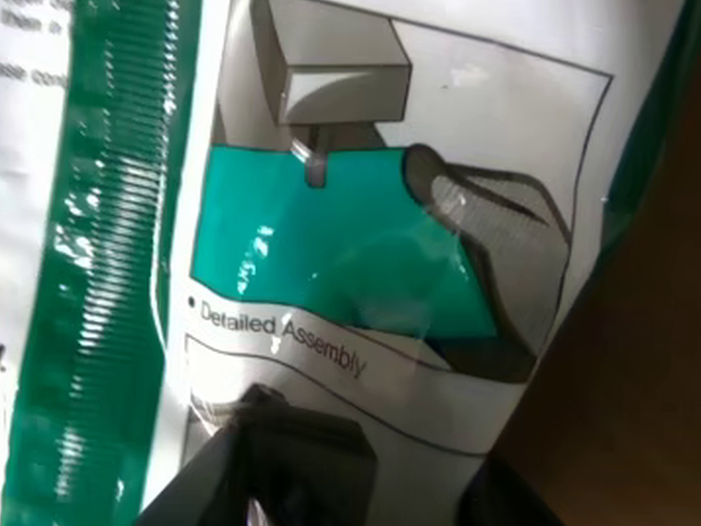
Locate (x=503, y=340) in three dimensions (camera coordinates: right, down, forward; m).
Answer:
(0.022, 0.011, 0.090)

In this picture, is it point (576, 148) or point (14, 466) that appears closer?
point (576, 148)

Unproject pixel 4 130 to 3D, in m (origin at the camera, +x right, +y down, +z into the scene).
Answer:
(-0.058, -0.022, 0.105)

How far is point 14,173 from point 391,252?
6.6cm

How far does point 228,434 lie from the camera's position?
0.088 m

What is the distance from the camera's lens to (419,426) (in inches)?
3.56

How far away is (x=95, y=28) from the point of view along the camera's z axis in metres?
0.100

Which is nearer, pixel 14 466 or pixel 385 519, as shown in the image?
pixel 385 519

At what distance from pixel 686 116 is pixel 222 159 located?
0.066 metres

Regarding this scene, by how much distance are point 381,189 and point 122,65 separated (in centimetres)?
4.7

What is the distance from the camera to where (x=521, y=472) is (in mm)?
99

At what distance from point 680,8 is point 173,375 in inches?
3.72

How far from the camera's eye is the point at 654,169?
89 mm

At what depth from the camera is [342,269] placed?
0.299 ft

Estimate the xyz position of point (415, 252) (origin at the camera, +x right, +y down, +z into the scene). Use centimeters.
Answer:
(0.9, -0.2, 9.0)

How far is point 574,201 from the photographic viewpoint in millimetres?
89

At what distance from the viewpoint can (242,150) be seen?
0.092 meters

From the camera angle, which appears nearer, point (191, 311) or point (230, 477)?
point (230, 477)

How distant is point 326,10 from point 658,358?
0.069 meters

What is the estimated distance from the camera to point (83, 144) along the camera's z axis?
0.342 feet
